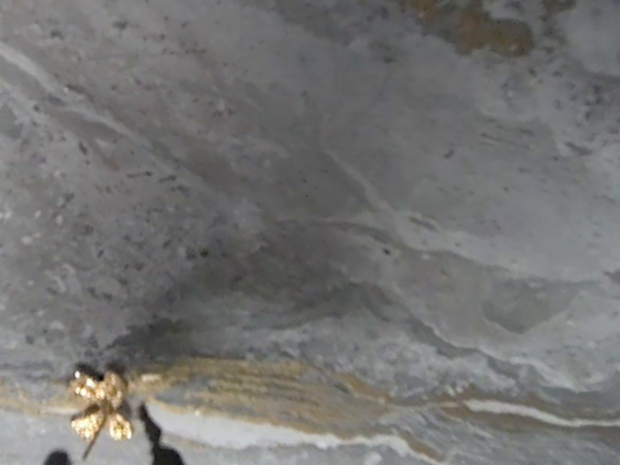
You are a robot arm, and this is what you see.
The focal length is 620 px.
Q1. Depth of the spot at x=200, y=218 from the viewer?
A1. Around 11 cm

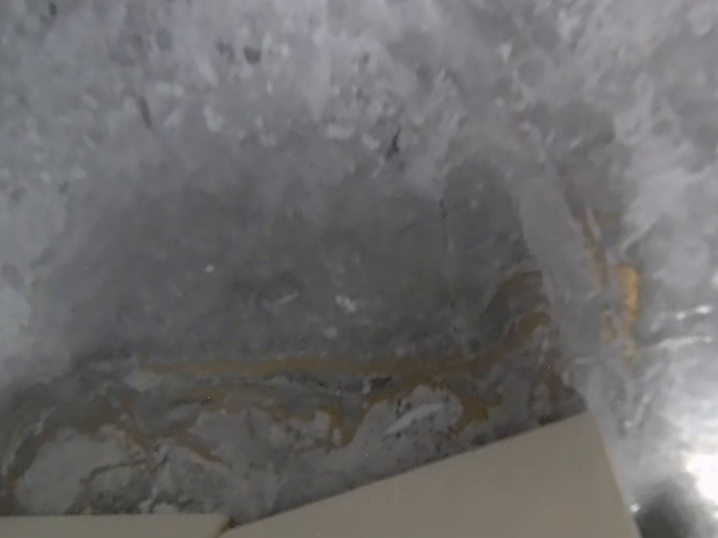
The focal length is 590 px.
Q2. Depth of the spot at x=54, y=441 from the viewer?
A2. Around 11 cm

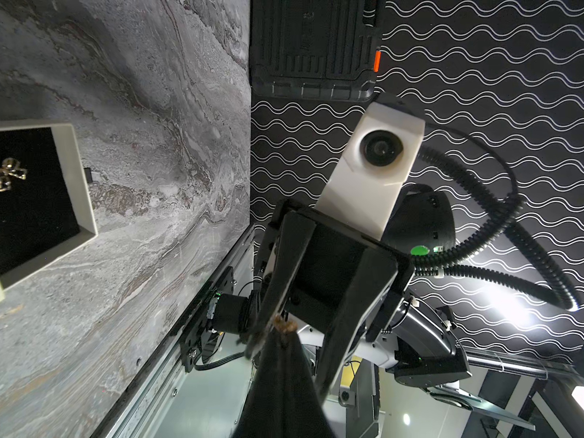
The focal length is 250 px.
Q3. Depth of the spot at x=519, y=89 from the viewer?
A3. Around 52 cm

